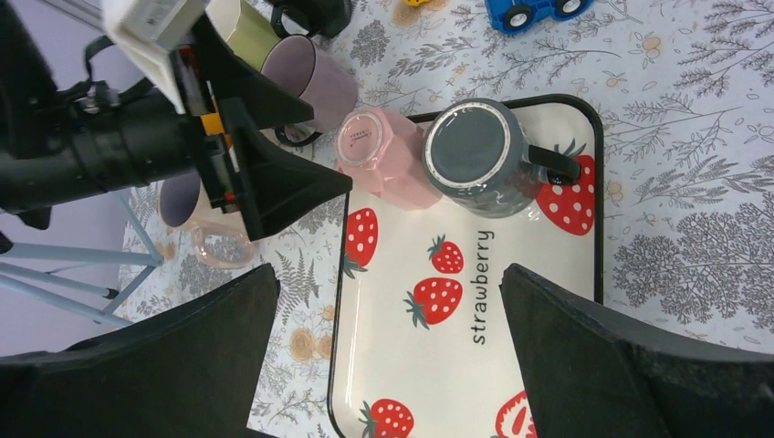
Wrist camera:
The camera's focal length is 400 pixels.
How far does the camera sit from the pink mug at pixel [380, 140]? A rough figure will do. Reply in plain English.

That's 33 centimeters.

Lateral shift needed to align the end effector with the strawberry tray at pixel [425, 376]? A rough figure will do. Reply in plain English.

4 centimeters to the right to line up with the strawberry tray.

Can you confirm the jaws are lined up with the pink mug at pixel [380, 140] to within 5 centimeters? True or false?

false

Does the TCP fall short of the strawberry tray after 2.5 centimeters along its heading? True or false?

true

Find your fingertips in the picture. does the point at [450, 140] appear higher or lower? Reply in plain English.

In the picture, the point at [450, 140] appears higher than the fingertips.

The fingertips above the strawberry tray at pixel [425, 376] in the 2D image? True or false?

True.

